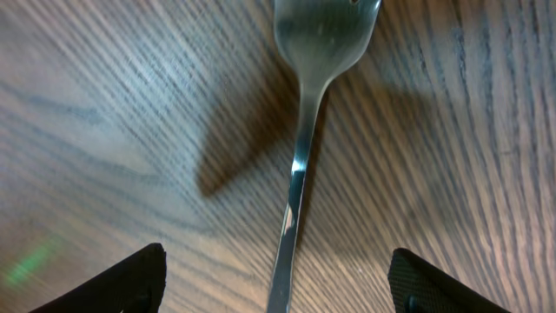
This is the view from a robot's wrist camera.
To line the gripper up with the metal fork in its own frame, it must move 7.0 cm up.
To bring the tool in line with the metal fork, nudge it right.
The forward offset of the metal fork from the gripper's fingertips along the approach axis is 0.7 cm.
